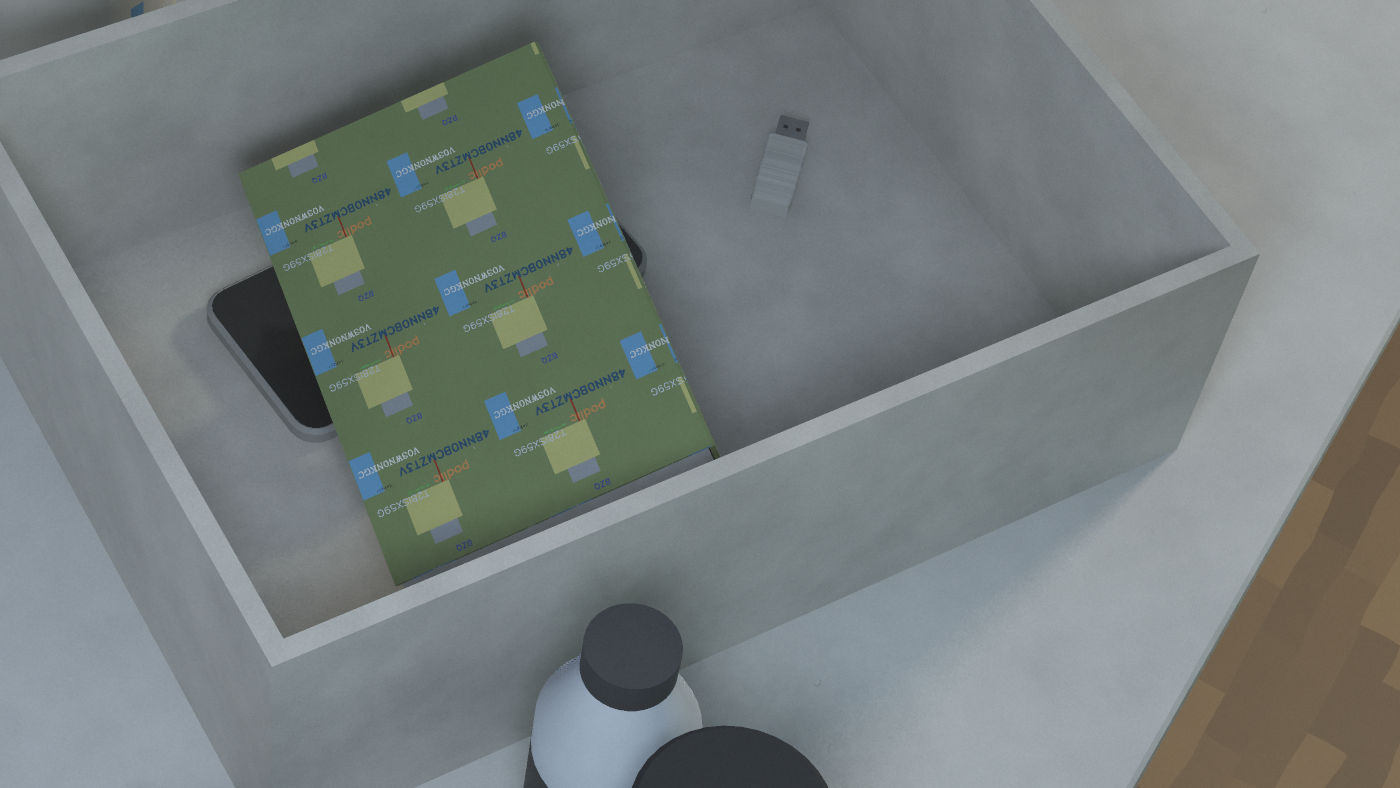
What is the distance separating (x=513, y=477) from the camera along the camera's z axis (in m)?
1.033

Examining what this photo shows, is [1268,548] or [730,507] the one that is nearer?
[730,507]

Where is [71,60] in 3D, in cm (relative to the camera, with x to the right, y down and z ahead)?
(-21.8, -11.6, 105.9)

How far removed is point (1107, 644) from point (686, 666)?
15.5 cm

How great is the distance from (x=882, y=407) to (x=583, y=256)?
0.407ft

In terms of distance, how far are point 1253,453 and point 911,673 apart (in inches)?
6.86

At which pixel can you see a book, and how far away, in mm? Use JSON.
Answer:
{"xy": [474, 317], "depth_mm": 1057}

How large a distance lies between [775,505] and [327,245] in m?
0.190

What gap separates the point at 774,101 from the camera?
1.240 meters

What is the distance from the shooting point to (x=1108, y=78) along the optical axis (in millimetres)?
1109

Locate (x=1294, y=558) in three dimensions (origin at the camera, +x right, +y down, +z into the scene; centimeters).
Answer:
(41.6, 11.5, 213.5)

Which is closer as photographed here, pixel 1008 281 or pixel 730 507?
pixel 730 507

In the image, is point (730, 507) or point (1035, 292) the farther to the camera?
point (1035, 292)

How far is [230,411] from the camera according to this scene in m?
1.119

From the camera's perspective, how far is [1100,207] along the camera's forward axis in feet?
3.725

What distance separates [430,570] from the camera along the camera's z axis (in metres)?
1.026

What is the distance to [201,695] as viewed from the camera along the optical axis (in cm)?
102.6

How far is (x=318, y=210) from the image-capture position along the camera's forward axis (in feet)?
3.553
